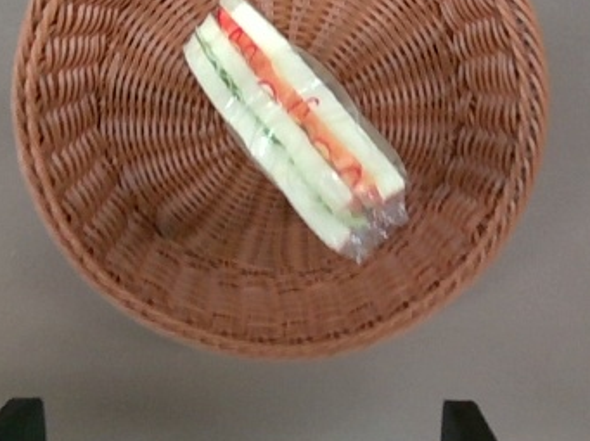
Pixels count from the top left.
[INFO] vertical fingertip jog to the basket at <87, 203> in wrist frame: up 0.008 metres
